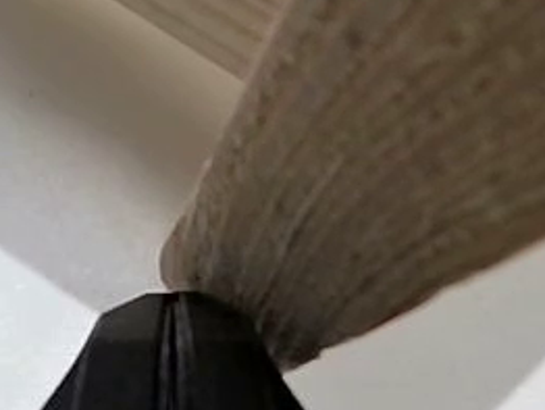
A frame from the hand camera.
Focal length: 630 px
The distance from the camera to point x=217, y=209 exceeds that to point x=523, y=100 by 0.022 m.
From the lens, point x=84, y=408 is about 0.061 m away.
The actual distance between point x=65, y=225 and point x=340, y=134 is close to 0.087 m.
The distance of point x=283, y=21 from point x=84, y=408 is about 0.044 m.
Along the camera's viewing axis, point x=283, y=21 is 0.067 m out.
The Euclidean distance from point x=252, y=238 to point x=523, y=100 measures 0.032 m.
